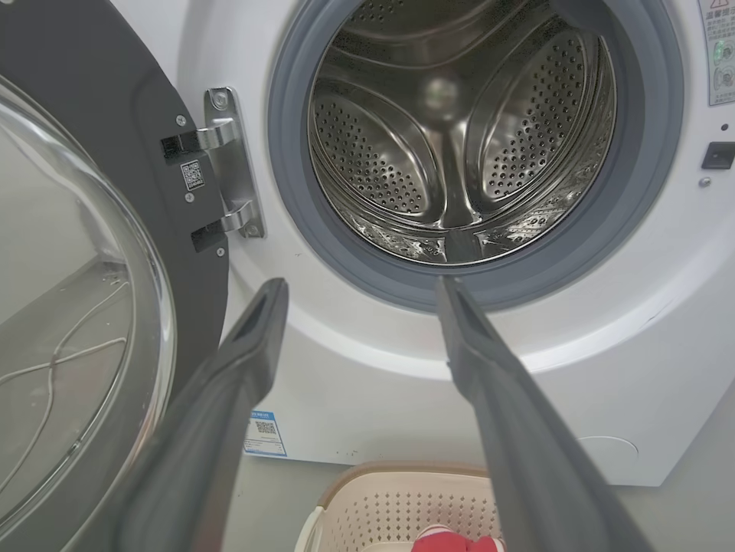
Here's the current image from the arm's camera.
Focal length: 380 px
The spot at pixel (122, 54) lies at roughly 23cm from the camera.
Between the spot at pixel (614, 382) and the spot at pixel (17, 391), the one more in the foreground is the spot at pixel (17, 391).
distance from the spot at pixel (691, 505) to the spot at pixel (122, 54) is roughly 81cm
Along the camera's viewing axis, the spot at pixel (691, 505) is 51cm out.
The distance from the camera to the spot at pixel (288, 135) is 33cm.
